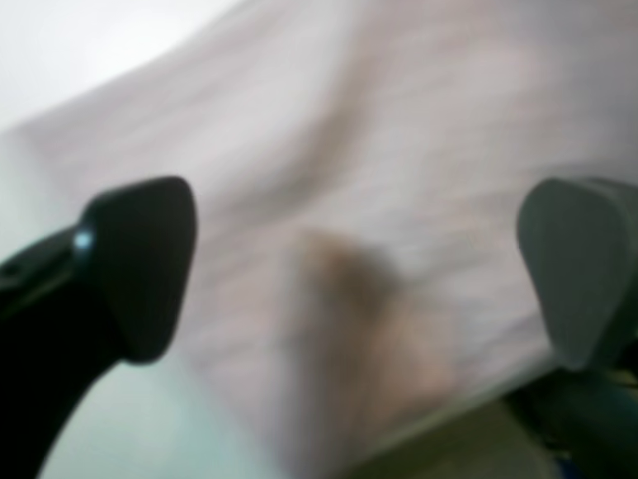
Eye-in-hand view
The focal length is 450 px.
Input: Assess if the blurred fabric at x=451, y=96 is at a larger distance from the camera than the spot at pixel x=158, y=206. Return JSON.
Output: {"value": true}
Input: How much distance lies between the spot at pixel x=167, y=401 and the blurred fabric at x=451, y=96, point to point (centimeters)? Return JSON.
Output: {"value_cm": 17.2}
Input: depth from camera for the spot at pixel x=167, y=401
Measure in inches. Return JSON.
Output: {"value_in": 7.9}
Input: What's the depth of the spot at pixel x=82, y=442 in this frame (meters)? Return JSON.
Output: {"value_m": 0.211}
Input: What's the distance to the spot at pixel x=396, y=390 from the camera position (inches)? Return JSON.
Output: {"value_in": 7.2}
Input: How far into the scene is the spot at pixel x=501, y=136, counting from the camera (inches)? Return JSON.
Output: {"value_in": 6.5}
